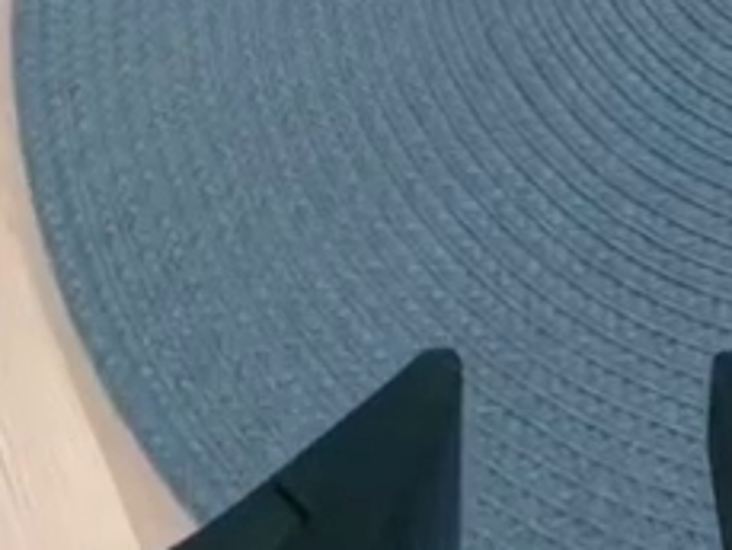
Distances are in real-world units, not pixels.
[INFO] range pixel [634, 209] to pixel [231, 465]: 9.1 centimeters
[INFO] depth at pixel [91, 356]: 21.0 centimeters
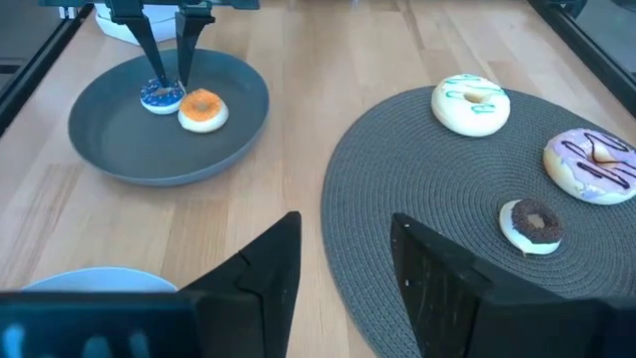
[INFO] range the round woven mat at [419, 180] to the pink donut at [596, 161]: 16.9 centimeters
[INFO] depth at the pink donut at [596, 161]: 30.6 centimeters
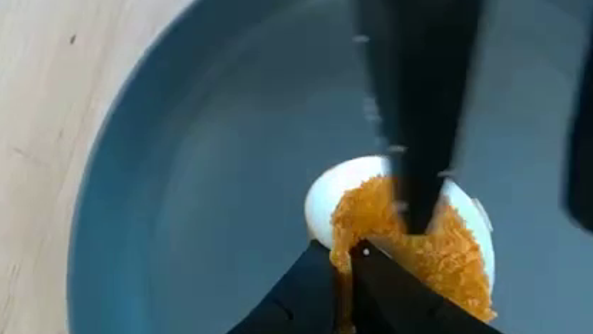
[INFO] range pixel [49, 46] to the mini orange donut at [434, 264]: 12.9 centimeters
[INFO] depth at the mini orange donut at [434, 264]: 10.4 centimeters
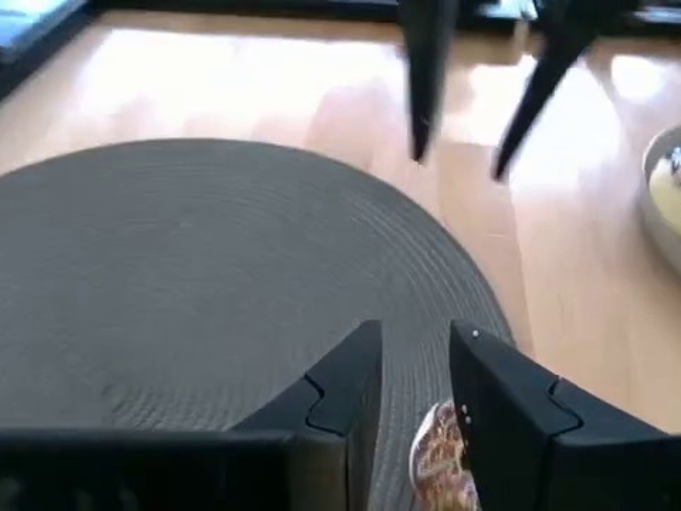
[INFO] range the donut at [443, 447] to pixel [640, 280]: 16.7 centimeters
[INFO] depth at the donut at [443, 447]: 18.8 centimeters
